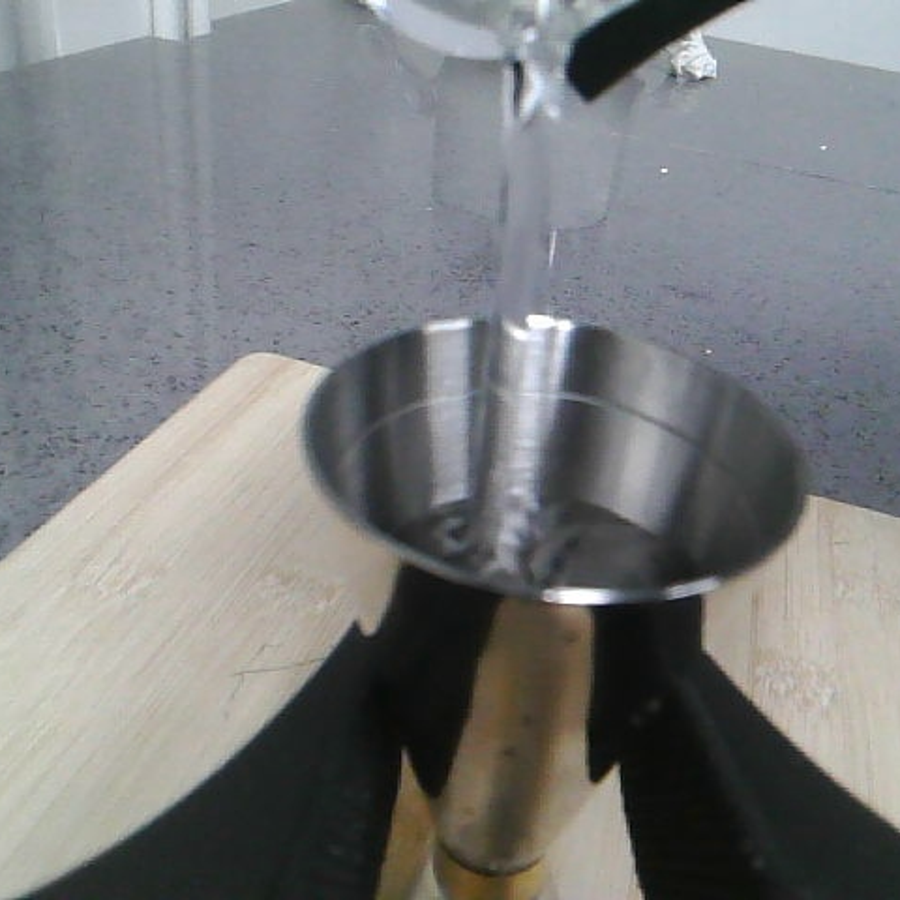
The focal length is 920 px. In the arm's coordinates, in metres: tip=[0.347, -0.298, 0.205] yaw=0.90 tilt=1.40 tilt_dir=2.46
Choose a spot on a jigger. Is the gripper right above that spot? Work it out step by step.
Jigger: at (563, 479)
Where the gripper would land: (517, 675)
Offset right in the image ≈ 0.003 m
Offset up in the image ≈ 0.010 m
Image right, in the arm's axes = (cos(yaw), sin(yaw)) = (cos(0.90), sin(0.90)) = (0.622, 0.783)
Image up, in the arm's axes = (-sin(yaw), cos(yaw)) = (-0.783, 0.622)
Move = offset right × image right + offset up × image up = 0.003 × (0.622, 0.783) + 0.010 × (-0.783, 0.622) = (-0.006, 0.009) m
New position = tip + move = (0.347, -0.298) + (-0.006, 0.009) = (0.341, -0.289) m
Distance to move = √((-0.006)² + 0.009²) = 0.011 m
Lined up (within 0.02 m)? 0.011 < 0.02, so yes
